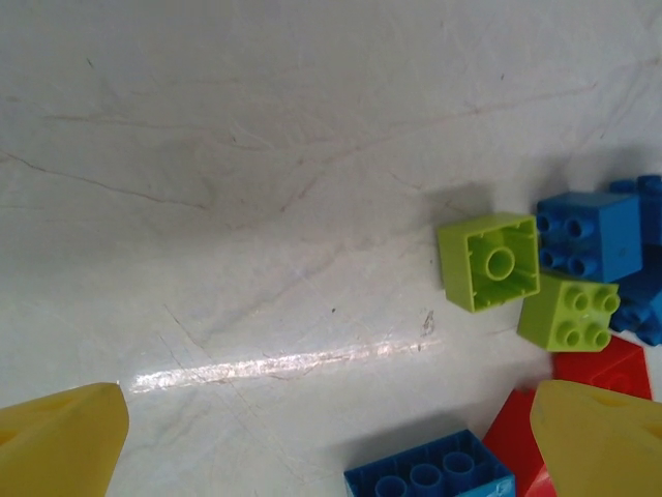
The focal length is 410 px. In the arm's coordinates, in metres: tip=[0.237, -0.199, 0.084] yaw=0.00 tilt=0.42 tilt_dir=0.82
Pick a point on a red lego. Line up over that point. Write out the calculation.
Red lego: at (617, 368)
Spot straight below the gripper: (275, 315)
Offset right in the picture ~ 0.153 m
Offset up in the picture ~ -0.034 m
Picture right, in the arm's axes = (cos(yaw), sin(yaw)) = (cos(0.00), sin(0.00)) = (1.000, 0.000)
Picture up, in the arm's axes = (-sin(yaw), cos(yaw)) = (0.000, 1.000)
Move = offset right * picture right + offset up * picture up = 0.153 * (1.000, 0.000) + (-0.034) * (0.000, 1.000) = (0.153, -0.034) m
Goal = tip + move = (0.237, -0.199) + (0.153, -0.034) = (0.390, -0.233) m
Length of the move = sqrt(0.153**2 + (-0.034)**2) = 0.157 m
Lined up before moving (within 0.02 m)? 0.157 >= 0.02, so no
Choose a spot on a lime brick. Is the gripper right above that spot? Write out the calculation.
Lime brick: at (488, 253)
Spot straight below the gripper: (275, 315)
Offset right in the picture ~ 0.078 m
Offset up in the picture ~ 0.024 m
Picture right, in the arm's axes = (cos(yaw), sin(yaw)) = (cos(0.00), sin(0.00)) = (1.000, 0.000)
Picture up, in the arm's axes = (-sin(yaw), cos(yaw)) = (0.000, 1.000)
Move = offset right * picture right + offset up * picture up = 0.078 * (1.000, 0.000) + 0.024 * (0.000, 1.000) = (0.078, 0.024) m
Goal = tip + move = (0.237, -0.199) + (0.078, 0.024) = (0.315, -0.175) m
Length of the move = sqrt(0.078**2 + 0.024**2) = 0.082 m
Lined up (within 0.02 m)? 0.082 >= 0.02, so no
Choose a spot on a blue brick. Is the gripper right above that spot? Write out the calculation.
Blue brick: at (451, 466)
Spot straight below the gripper: (275, 315)
Offset right in the picture ~ 0.075 m
Offset up in the picture ~ -0.075 m
Picture right, in the arm's axes = (cos(yaw), sin(yaw)) = (cos(0.00), sin(0.00)) = (1.000, 0.000)
Picture up, in the arm's axes = (-sin(yaw), cos(yaw)) = (0.000, 1.000)
Move = offset right * picture right + offset up * picture up = 0.075 * (1.000, 0.000) + (-0.075) * (0.000, 1.000) = (0.075, -0.075) m
Goal = tip + move = (0.237, -0.199) + (0.075, -0.075) = (0.312, -0.274) m
Length of the move = sqrt(0.075**2 + (-0.075)**2) = 0.106 m
Lined up (within 0.02 m)? 0.106 >= 0.02, so no
